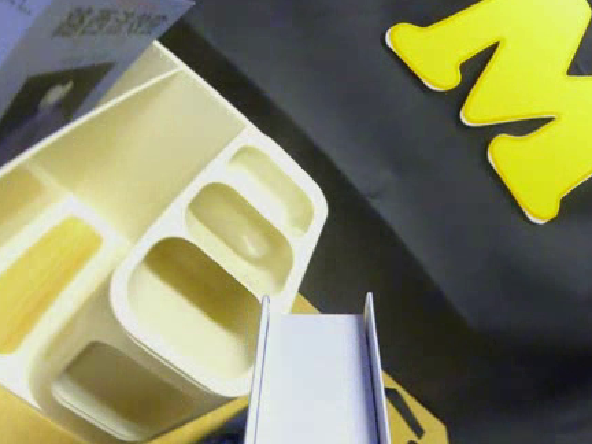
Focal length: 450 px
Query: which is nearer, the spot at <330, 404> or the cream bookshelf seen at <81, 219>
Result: spot at <330, 404>
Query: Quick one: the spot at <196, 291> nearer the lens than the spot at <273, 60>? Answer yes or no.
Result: Yes
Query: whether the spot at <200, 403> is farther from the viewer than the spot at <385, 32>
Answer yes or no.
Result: No
